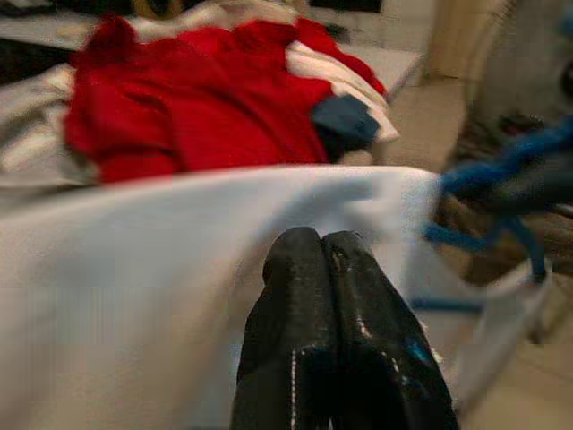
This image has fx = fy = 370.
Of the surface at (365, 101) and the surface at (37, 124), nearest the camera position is the surface at (37, 124).
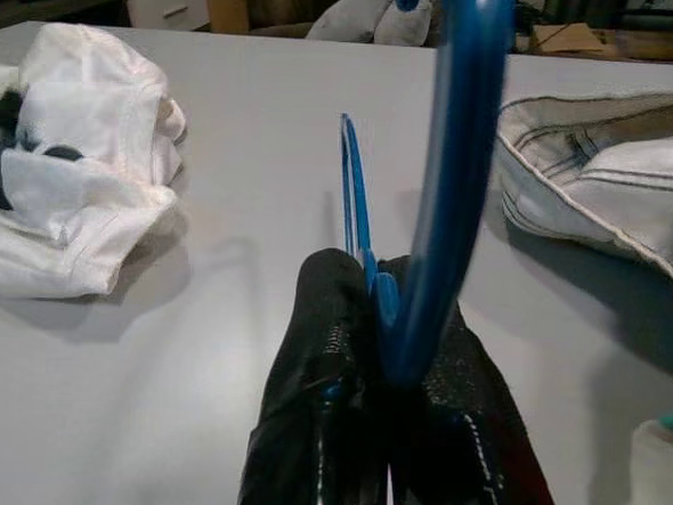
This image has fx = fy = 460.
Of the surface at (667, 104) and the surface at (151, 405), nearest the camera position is the surface at (151, 405).
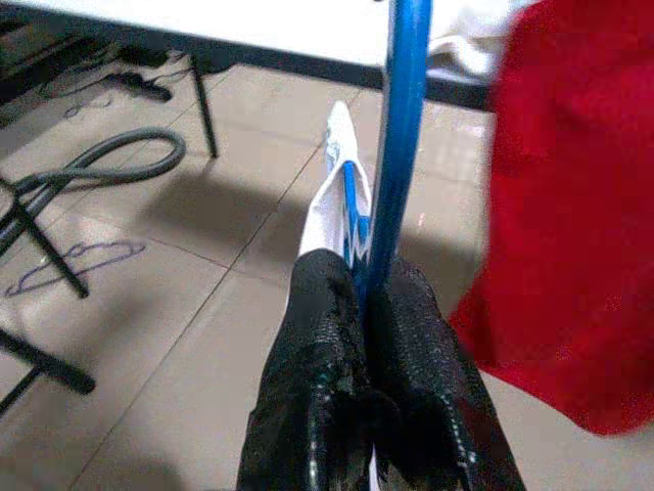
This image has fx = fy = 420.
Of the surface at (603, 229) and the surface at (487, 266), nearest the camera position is the surface at (603, 229).
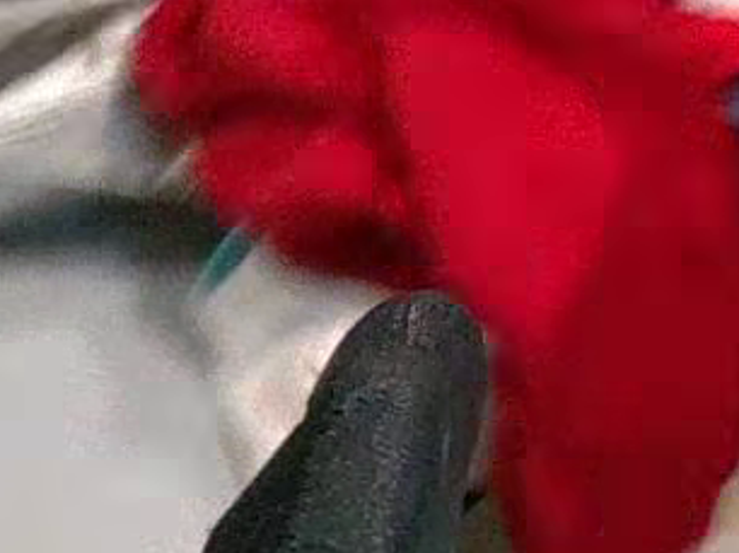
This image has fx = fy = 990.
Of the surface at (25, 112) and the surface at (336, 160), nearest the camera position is the surface at (336, 160).
